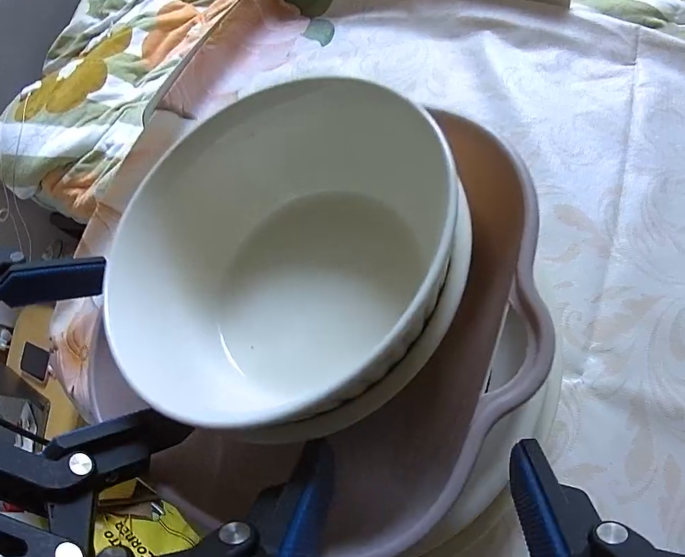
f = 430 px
Checking the point at (601, 86) against the point at (301, 392), the one with less depth is the point at (301, 392).
The direct distance between the point at (601, 249) and the point at (301, 392) works out to 0.15 m.
The Euclidean distance from the point at (540, 457) to the point at (601, 86) measures 0.23 m.
The point at (418, 41) sits 0.27 m from the camera.
From the viewpoint of this photo, the point at (601, 249) is 0.18 m away.
